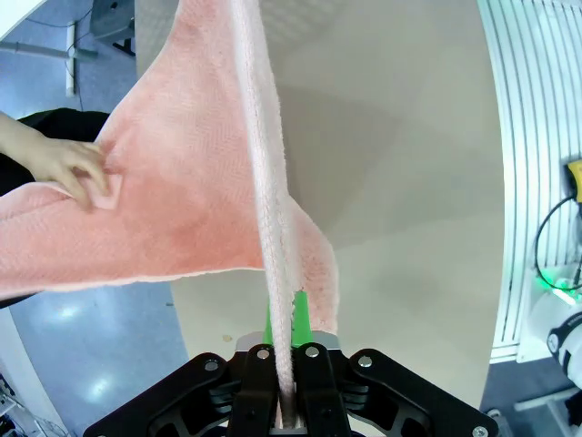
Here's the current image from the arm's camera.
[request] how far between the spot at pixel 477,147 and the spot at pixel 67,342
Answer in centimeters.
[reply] It's about 275.8 centimeters.
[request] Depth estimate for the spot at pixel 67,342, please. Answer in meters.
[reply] Around 2.026 meters.
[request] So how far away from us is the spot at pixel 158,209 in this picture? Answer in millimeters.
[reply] Depth: 458 millimeters.
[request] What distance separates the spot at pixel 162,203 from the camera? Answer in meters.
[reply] Depth: 0.460 meters.
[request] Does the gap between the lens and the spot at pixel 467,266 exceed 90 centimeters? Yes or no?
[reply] no
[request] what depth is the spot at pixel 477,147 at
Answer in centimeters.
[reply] Maybe 43.3 centimeters.
